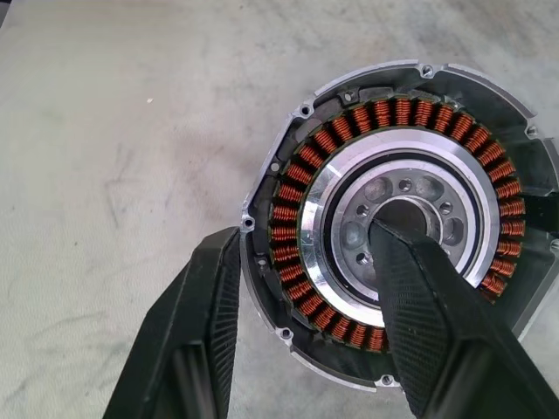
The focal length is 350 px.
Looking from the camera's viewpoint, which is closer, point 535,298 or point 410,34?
point 535,298

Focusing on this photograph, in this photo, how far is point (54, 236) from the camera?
0.463 ft

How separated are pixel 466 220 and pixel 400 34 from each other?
0.328 feet

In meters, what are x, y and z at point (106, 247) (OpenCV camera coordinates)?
(-0.069, 0.016, 0.141)

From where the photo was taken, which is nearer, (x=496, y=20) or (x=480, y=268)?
(x=480, y=268)

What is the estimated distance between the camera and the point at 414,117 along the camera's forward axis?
10.9 centimetres

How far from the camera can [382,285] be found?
9.8 cm

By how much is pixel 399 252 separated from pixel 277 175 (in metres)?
0.046

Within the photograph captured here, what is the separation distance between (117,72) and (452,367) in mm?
163

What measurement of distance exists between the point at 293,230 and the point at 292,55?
8.9 cm

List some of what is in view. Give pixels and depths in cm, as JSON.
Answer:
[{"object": "motor housing", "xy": [349, 92], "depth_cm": 11.2}, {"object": "worktop", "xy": [105, 131], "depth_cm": 14.8}]

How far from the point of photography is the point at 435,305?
0.205ft

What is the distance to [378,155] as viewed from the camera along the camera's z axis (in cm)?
10.8

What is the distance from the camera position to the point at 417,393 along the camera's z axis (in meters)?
0.069

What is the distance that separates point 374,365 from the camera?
0.109m

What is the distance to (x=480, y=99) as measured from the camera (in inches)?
4.42

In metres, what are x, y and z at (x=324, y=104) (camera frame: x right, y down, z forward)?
(0.016, -0.034, 0.112)

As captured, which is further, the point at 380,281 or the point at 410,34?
the point at 410,34
